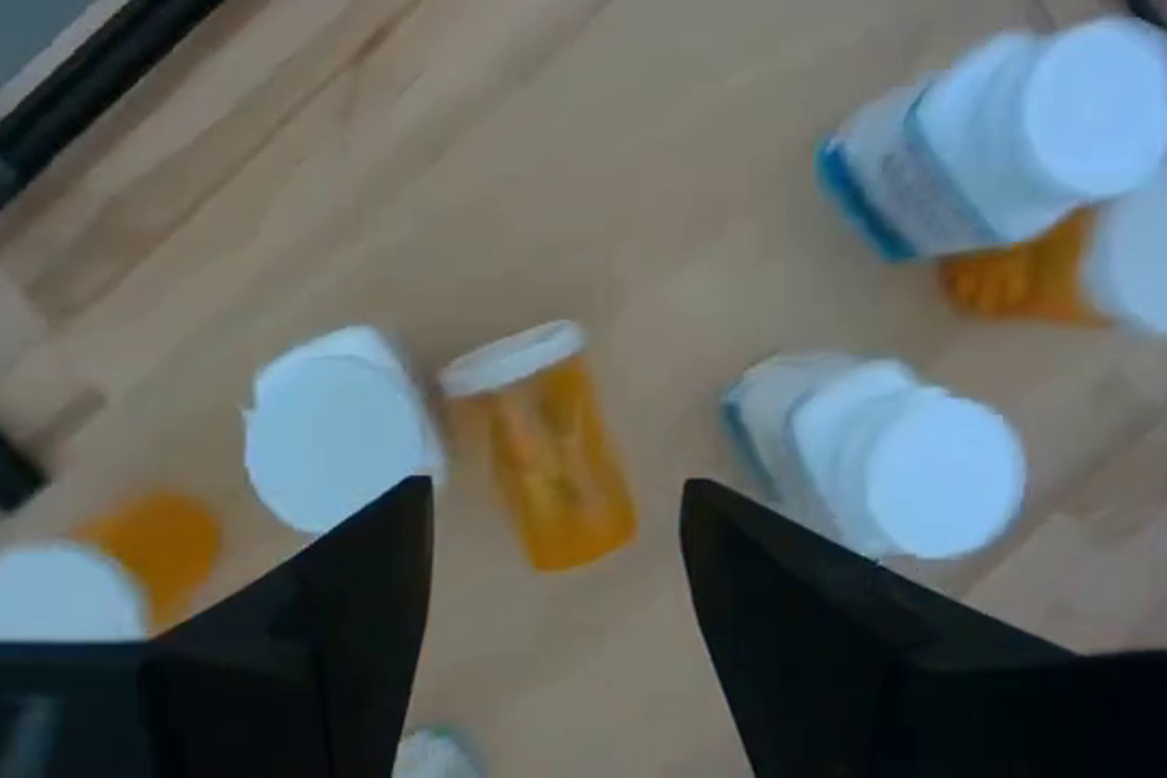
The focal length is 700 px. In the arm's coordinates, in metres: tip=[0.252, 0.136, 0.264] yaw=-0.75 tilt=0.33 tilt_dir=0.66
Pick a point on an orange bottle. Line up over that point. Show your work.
Orange bottle: at (517, 379)
Where the gripper would land: (525, 454)
Error right in the image ≈ -0.003 m
Error up in the image ≈ 0.022 m
Image right, in the arm's axes = (cos(yaw), sin(yaw)) = (cos(-0.75), sin(-0.75)) = (0.732, -0.682)
Image up, in the arm's axes = (-sin(yaw), cos(yaw)) = (0.682, 0.732)
Move = error right · image right + error up · image up = -0.003 · (0.732, -0.682) + 0.022 · (0.682, 0.732) = (0.013, 0.018) m
Goal = tip + move = (0.252, 0.136) + (0.013, 0.018) = (0.265, 0.154) m
Distance to move = √(0.013² + 0.018²) = 0.022 m
Lined up before the move (within 0.02 m)? 0.022 ≥ 0.02, so no
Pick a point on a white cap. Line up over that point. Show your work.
White cap: at (52, 593)
Where the gripper would land: (525, 454)
Error right in the image ≈ -0.116 m
Error up in the image ≈ -0.029 m
Image right, in the arm's axes = (cos(yaw), sin(yaw)) = (cos(-0.75), sin(-0.75)) = (0.732, -0.682)
Image up, in the arm's axes = (-sin(yaw), cos(yaw)) = (0.682, 0.732)
Move = error right · image right + error up · image up = -0.116 · (0.732, -0.682) + (-0.029) · (0.682, 0.732) = (-0.105, 0.058) m
Goal = tip + move = (0.252, 0.136) + (-0.105, 0.058) = (0.147, 0.194) m
Distance to move = √((-0.105)² + 0.058²) = 0.120 m
Lined up before the move (within 0.02 m)? 0.120 ≥ 0.02, so no
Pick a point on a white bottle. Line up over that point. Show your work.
White bottle: at (1027, 132)
Where the gripper would land: (525, 454)
Error right in the image ≈ 0.110 m
Error up in the image ≈ 0.077 m
Image right, in the arm's axes = (cos(yaw), sin(yaw)) = (cos(-0.75), sin(-0.75)) = (0.732, -0.682)
Image up, in the arm's axes = (-sin(yaw), cos(yaw)) = (0.682, 0.732)
Move = error right · image right + error up · image up = 0.110 · (0.732, -0.682) + 0.077 · (0.682, 0.732) = (0.133, -0.019) m
Goal = tip + move = (0.252, 0.136) + (0.133, -0.019) = (0.385, 0.117) m
Distance to move = √(0.133² + (-0.019)²) = 0.134 m
Lined up before the move (within 0.02 m)? 0.134 ≥ 0.02, so no
